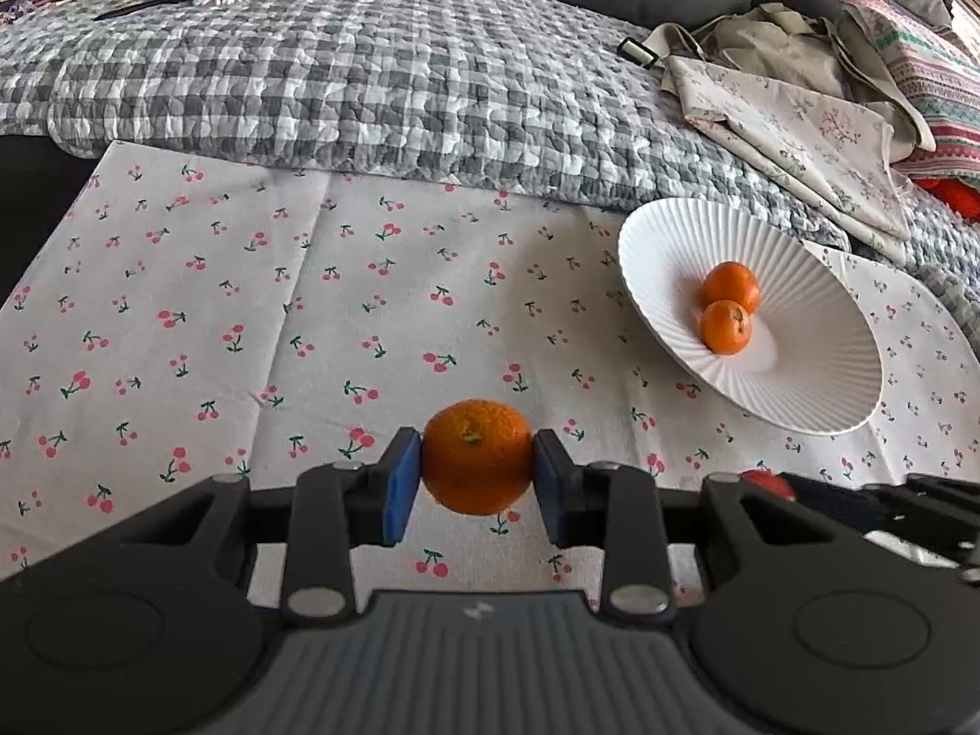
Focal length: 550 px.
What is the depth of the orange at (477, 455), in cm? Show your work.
Real size ≈ 3.2 cm
Opposite edges: (477, 399), (477, 514)
Size in pixels = 514 - 399 = 115 px
Distance from the camera = focal length · real size / size in pixels = 550 · 3.2 / 115 = 15.3 cm
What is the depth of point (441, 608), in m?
0.060
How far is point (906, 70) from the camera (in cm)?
54.8
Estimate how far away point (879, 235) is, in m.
0.464
